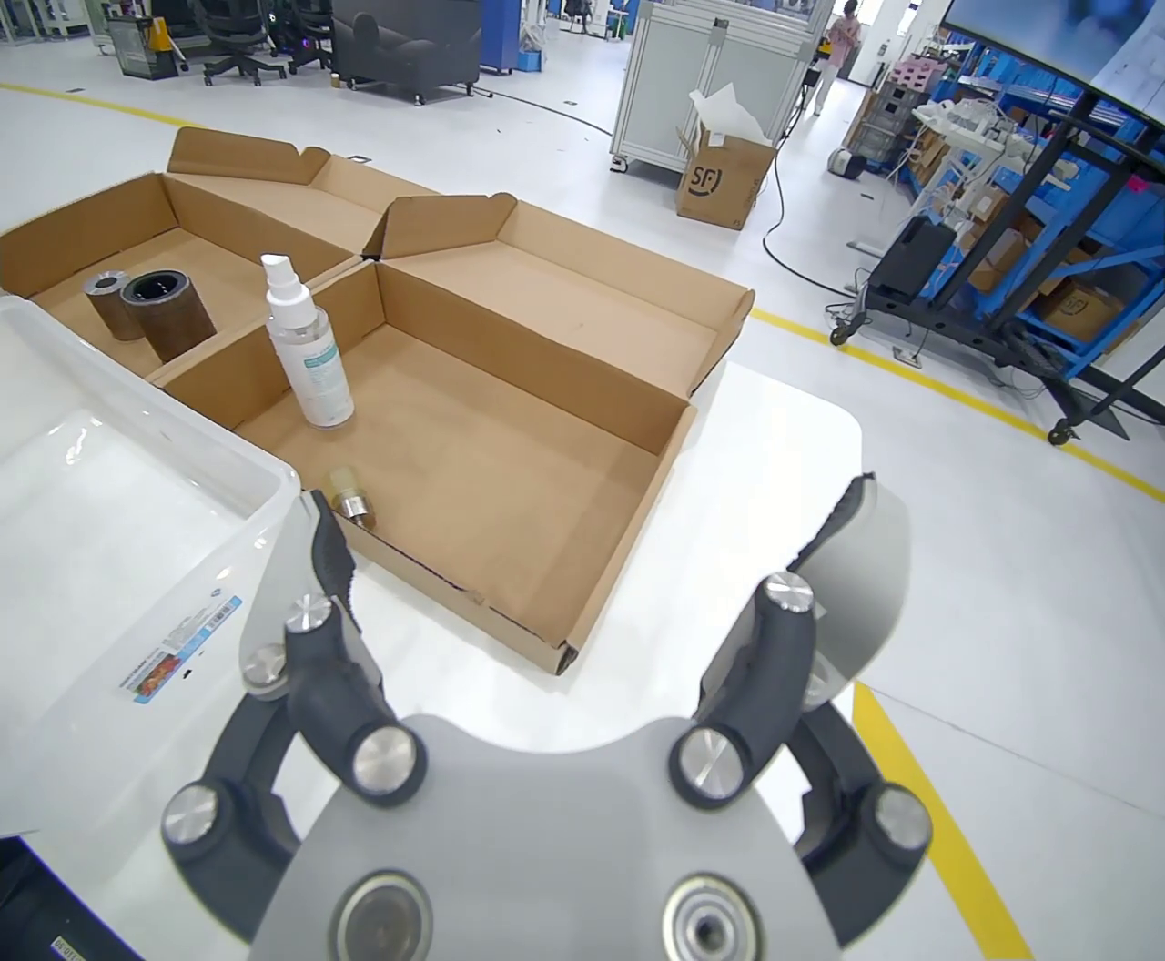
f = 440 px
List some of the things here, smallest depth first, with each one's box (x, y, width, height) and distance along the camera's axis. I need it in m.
white spray bottle: [261, 254, 93, 175]; 0.287 m
brown metal cylinder: [121, 270, 96, 93]; 0.332 m
brown metal cylinder: [83, 270, 61, 71]; 0.348 m
open cardboard box: [158, 195, 595, 478]; 0.412 m
open cardboard box: [0, 127, 431, 252]; 0.439 m
cardboard box with paper: [676, 84, 99, 146]; 1.986 m
white metal cabinet: [611, 0, 218, 172]; 2.017 m
black office chair: [192, 0, 95, 86]; 2.735 m
black office chair: [288, 0, 45, 75]; 2.984 m

